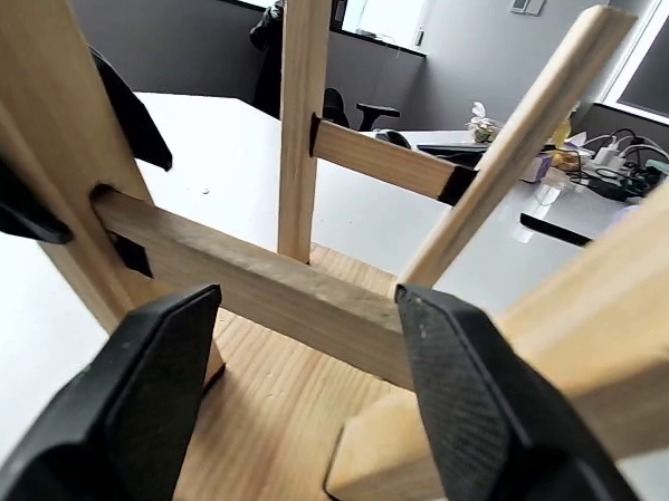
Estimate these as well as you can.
Prompt: hey which is further back, the surface at [59, 240] or the surface at [318, 259]
Response: surface at [318, 259]

Prompt: Depth to the surface at [275, 437], please. Give it in centimetres. No need to be exact. Digits only.
Response: 17

Prompt: Does the surface at [48, 102] fall at a range of less than 4 cm from the camera? Return a boolean.
Response: false

Prompt: Q: distance between the surface at [318, 259] and the surface at [381, 341], in centimetres? No need to be exact. Digits only.
Response: 21

Prompt: closer one? the surface at [188, 389] / the surface at [381, 341]
Response: surface at [188, 389]

